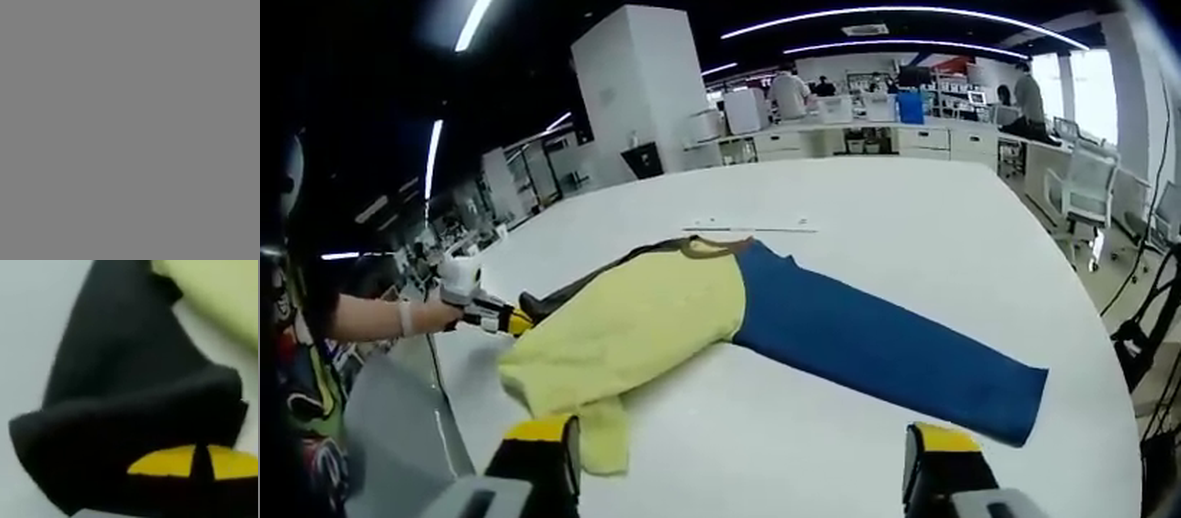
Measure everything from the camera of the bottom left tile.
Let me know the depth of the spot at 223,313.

~16.1 cm

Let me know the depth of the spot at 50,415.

~10.4 cm

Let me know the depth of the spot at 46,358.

~18.1 cm

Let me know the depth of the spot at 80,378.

~16.3 cm

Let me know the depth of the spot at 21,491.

~13.1 cm

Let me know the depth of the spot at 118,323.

~18.3 cm

